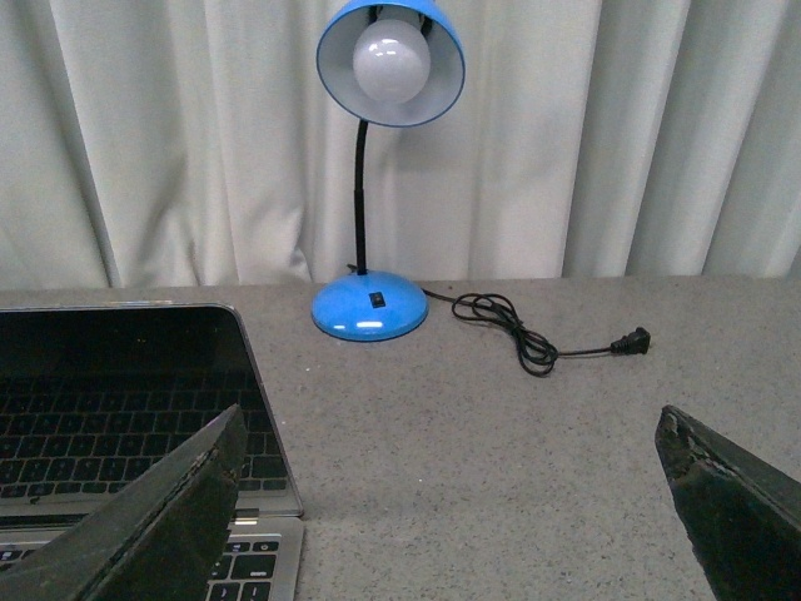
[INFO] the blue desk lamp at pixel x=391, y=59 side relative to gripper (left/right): left
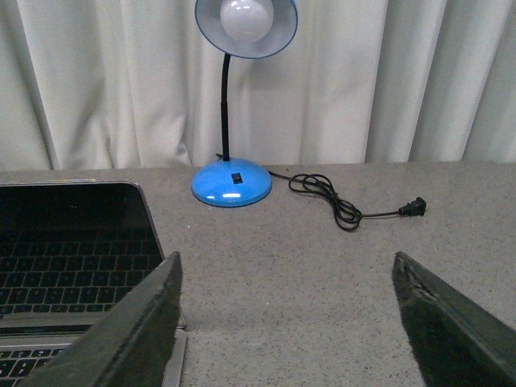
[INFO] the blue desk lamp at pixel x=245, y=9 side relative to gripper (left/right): left
